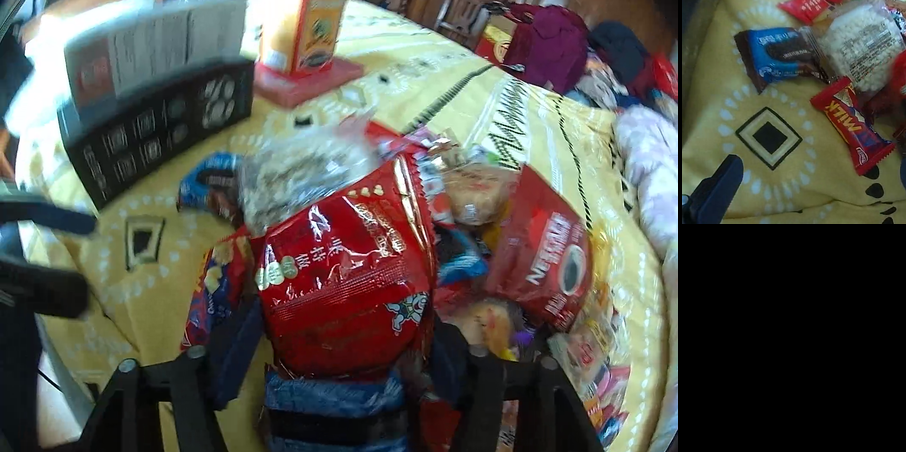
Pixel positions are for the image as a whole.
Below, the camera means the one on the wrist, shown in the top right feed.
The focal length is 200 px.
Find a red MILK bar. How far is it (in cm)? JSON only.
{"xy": [853, 123], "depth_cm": 16.7}
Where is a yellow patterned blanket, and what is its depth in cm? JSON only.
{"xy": [809, 198], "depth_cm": 14.0}
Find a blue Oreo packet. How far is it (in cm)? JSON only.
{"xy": [779, 58], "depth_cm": 15.7}
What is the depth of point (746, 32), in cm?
16.6
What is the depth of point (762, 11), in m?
0.191
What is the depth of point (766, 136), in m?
0.141
